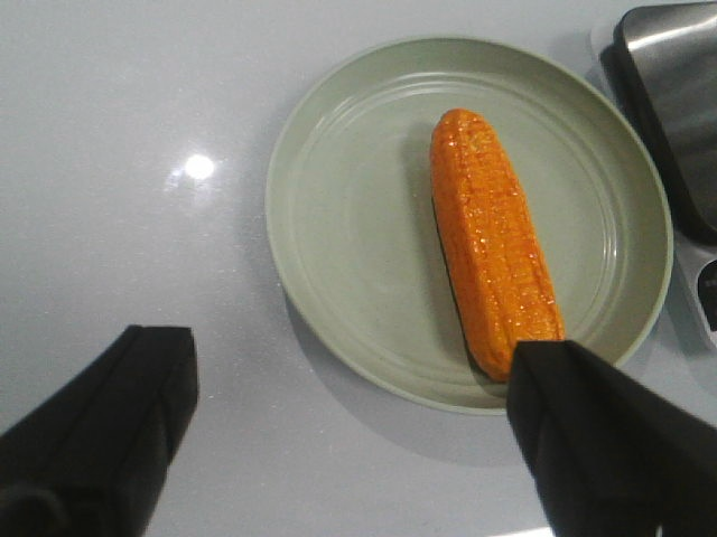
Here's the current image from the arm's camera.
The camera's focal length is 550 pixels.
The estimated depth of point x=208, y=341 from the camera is 26 cm.
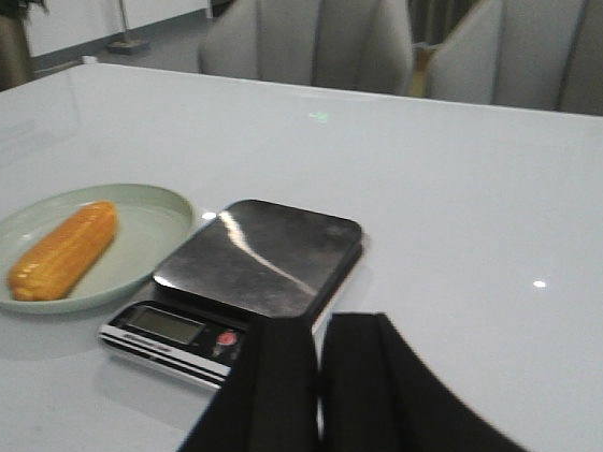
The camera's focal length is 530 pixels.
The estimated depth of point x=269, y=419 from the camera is 8 cm.
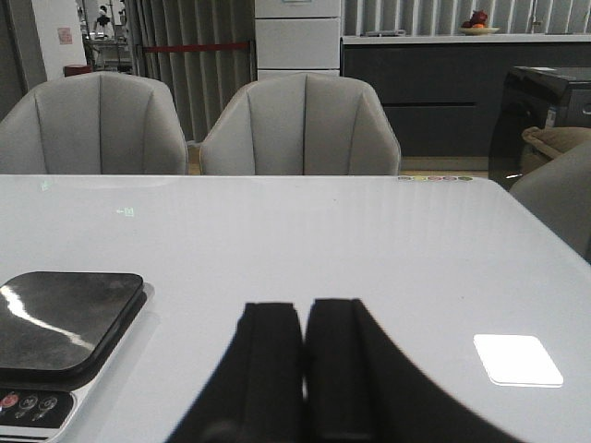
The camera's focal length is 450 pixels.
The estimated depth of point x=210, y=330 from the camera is 44 cm.
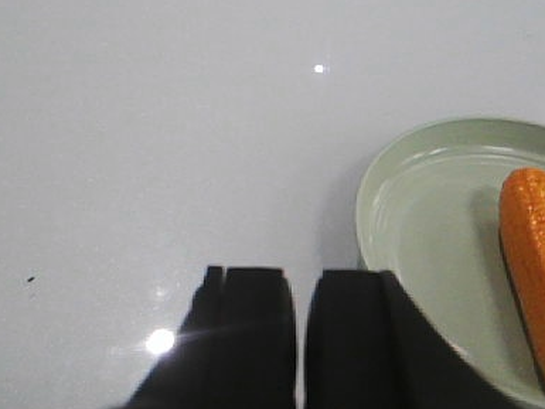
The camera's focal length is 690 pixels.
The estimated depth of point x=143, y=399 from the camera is 8 cm.
